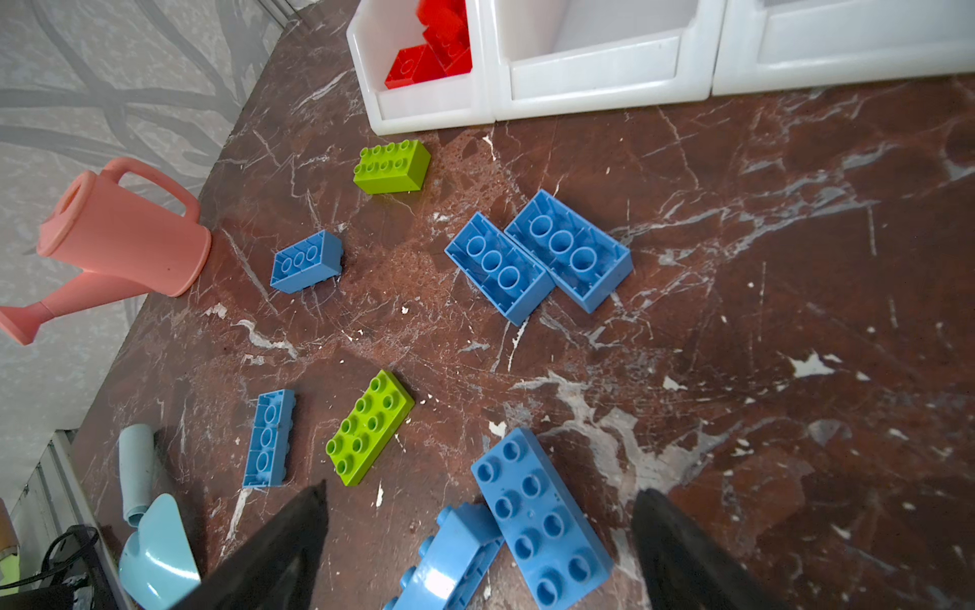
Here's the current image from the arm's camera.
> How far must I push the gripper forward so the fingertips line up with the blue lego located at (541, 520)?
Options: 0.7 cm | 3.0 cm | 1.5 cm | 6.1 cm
3.0 cm
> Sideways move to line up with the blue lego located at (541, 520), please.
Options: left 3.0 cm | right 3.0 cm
right 3.0 cm
